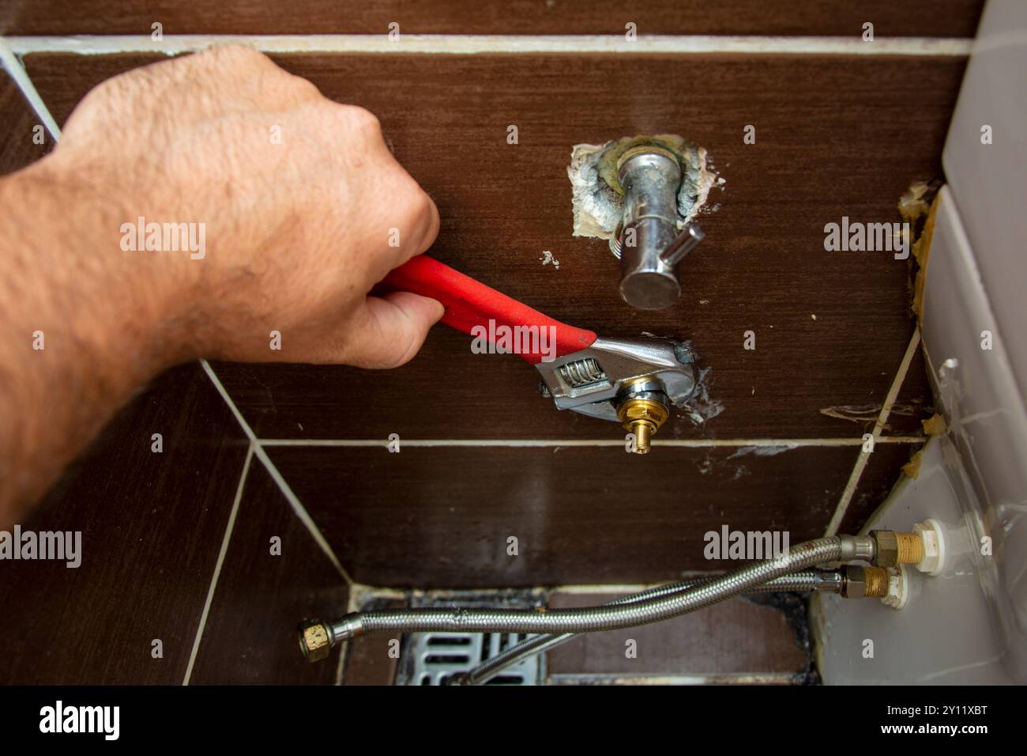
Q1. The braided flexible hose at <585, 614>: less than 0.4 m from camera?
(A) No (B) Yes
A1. (A) No

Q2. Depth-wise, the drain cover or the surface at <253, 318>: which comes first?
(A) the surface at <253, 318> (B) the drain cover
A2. (A) the surface at <253, 318>

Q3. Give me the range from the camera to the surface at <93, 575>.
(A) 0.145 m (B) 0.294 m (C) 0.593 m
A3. (C) 0.593 m

